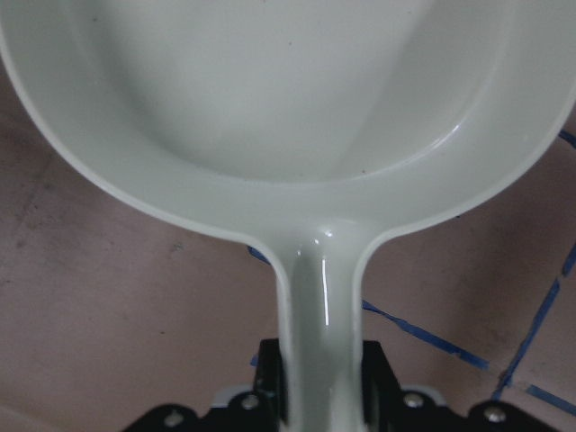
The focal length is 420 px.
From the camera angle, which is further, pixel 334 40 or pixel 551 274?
pixel 551 274

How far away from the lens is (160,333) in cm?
39.9

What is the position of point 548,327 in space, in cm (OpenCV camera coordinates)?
(26.4, 11.4, 42.6)

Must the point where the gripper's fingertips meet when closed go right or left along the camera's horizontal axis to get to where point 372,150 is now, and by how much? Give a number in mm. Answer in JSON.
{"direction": "right", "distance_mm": 28}

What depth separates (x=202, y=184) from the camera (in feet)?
0.618

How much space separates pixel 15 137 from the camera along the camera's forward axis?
37.3cm

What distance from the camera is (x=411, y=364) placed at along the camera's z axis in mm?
420

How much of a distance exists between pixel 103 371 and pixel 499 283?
1.295 feet

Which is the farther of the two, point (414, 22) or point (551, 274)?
point (551, 274)

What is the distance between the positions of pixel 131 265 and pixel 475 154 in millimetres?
318

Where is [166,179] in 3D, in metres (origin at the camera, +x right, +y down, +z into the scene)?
(-0.053, -0.016, 0.180)

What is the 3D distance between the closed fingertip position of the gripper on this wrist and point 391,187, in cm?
8.2

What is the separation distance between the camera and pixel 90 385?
399 millimetres

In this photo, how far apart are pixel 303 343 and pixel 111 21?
16.2 cm

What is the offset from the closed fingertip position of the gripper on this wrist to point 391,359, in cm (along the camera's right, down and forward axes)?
(8.9, 8.6, 25.8)

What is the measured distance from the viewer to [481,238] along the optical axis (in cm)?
41.1

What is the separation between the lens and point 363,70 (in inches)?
7.95

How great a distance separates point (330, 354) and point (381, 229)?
4.8cm

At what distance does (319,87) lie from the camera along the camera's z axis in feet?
0.661

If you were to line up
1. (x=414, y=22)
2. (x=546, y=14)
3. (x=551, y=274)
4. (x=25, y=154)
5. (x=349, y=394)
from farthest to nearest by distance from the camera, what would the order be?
1. (x=551, y=274)
2. (x=25, y=154)
3. (x=414, y=22)
4. (x=546, y=14)
5. (x=349, y=394)

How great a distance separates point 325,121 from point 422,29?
6.4cm

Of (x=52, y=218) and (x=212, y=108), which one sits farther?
(x=52, y=218)

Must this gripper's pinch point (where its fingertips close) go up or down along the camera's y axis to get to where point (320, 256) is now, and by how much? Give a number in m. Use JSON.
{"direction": "up", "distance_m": 0.042}

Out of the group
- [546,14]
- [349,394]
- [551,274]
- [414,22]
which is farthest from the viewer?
[551,274]

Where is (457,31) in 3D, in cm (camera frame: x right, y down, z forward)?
(8.0, -8.8, 19.8)

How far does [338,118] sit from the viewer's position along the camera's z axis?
0.204 m

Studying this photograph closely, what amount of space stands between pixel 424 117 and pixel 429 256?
0.773ft
